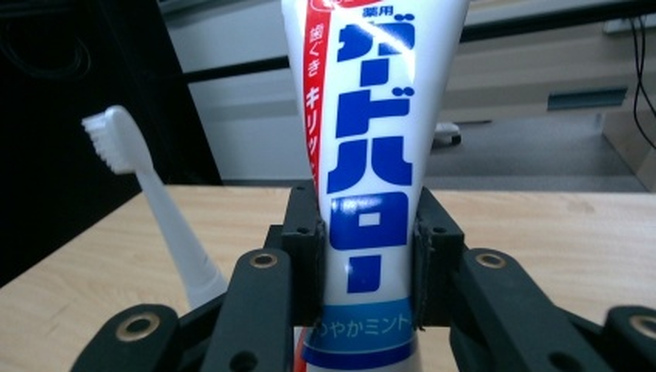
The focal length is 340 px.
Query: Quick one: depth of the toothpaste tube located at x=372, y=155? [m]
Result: 0.084 m from the camera.
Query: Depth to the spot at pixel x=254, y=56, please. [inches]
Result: Approximately 58.1 in.
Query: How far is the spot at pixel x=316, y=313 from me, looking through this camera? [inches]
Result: Its depth is about 3.2 in.
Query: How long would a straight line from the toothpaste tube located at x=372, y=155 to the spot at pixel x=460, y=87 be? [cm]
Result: I get 127.4 cm.
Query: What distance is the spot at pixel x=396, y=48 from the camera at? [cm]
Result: I'd estimate 8.4 cm.
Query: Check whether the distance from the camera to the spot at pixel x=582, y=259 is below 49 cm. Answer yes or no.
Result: yes
